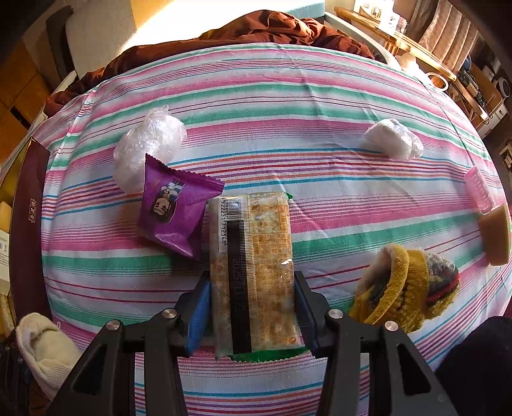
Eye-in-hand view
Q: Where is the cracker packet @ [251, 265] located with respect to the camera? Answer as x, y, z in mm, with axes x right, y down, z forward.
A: (0, 23, 106)
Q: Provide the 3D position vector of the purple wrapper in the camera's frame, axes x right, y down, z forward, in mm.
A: (-42, -14, 102)
